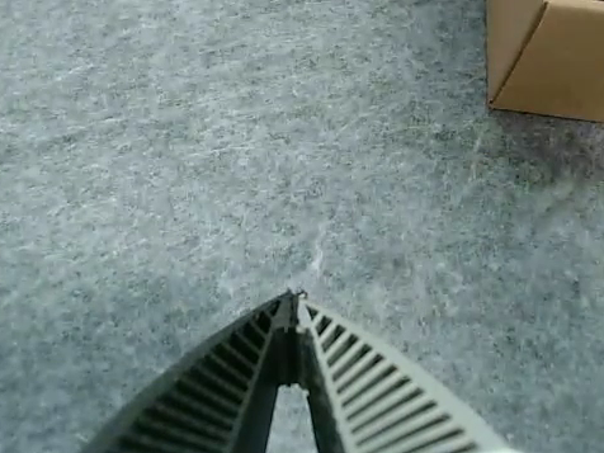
The spot at (334, 263) has a depth from the camera of one hundred seventy-eight millimetres.
Between the spot at (314, 210) and the spot at (355, 348), the object deeper in the scene is the spot at (314, 210).
Ranking the spot at (345, 358) and the spot at (227, 303) by depth, the farther comes out as the spot at (227, 303).
The spot at (416, 260) is at a depth of one hundred seventy-nine millimetres.
